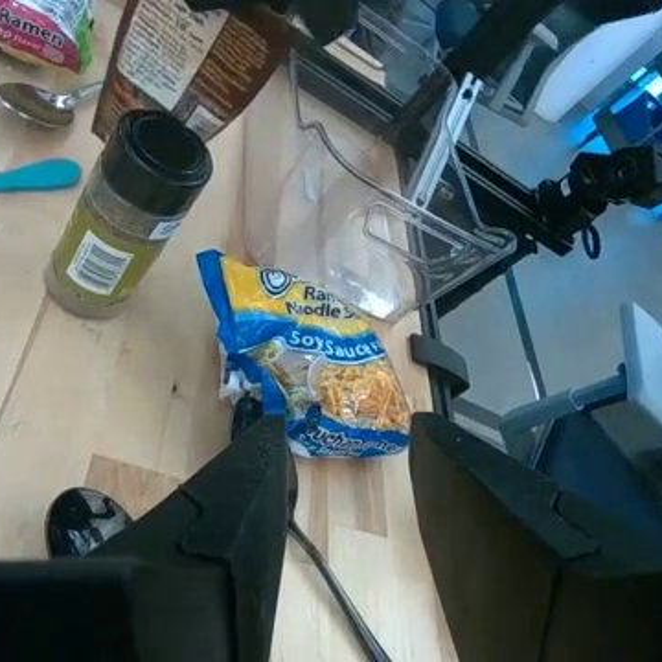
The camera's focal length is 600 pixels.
Should the robot shift its gripper right or left to make more space between the gripper and the packet at column 39, row 28?

right

Does a move to the right take the gripper away from the snack bag at column 302, row 346? Write 1 for yes and 0 for no.

1

To be placed on the packet at column 39, row 28, does the snack bag at column 302, row 346 have to go down or up in the frame?

up

Would the gripper fingertips overshoot the snack bag at column 302, row 346 given a forward move of 100 mm? Write 1 for yes and 0 for no.

0

